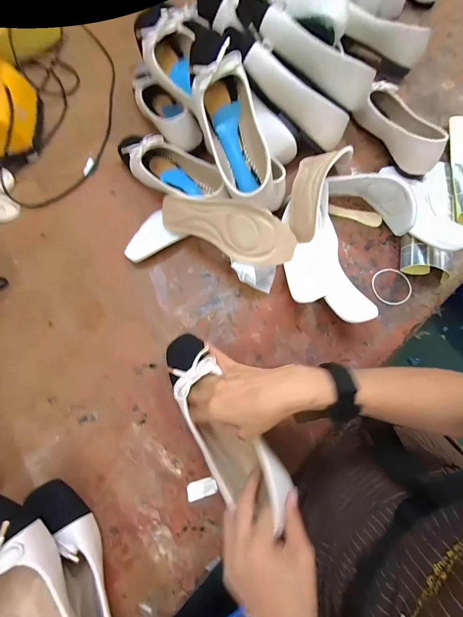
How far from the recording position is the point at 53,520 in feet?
1.035

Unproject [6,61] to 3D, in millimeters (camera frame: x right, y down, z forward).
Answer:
(-451, -496, 550)

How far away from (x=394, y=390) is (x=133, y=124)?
68.0cm

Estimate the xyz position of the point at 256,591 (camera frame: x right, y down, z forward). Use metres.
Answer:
(0.023, 0.254, 0.246)

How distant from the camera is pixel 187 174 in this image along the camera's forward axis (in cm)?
51.8

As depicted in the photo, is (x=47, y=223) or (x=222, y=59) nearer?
(x=222, y=59)

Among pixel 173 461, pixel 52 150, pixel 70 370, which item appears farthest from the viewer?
pixel 52 150

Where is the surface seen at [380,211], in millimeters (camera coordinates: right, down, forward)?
(268, -174, 491)

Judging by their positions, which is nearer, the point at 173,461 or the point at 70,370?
the point at 173,461

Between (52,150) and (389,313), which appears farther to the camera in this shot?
(52,150)

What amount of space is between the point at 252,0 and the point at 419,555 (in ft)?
2.619

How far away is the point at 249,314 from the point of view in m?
0.442

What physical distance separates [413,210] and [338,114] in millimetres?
218

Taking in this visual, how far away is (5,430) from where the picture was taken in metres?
0.390

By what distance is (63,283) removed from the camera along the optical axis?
454mm

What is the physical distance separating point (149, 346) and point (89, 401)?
4.59 inches

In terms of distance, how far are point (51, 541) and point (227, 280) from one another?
1.285 feet

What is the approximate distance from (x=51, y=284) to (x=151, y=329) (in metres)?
0.183

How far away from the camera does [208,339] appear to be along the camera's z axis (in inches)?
16.80

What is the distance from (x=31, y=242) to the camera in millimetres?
480

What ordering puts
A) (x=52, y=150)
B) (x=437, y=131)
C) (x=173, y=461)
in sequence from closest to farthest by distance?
(x=173, y=461) → (x=437, y=131) → (x=52, y=150)

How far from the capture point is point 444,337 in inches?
44.42

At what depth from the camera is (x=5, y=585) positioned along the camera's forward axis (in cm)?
29.4
